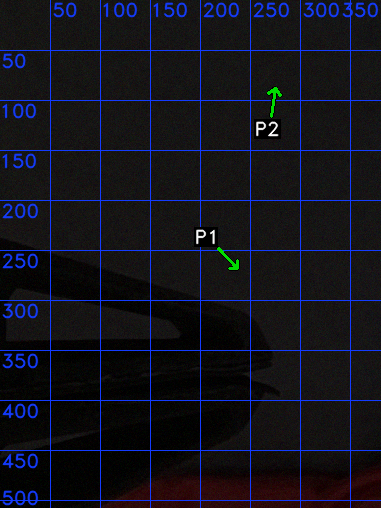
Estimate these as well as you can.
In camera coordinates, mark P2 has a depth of 22.8 cm.
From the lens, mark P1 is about 25.9 cm away.
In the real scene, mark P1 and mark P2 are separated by 6.1 cm, point to point.
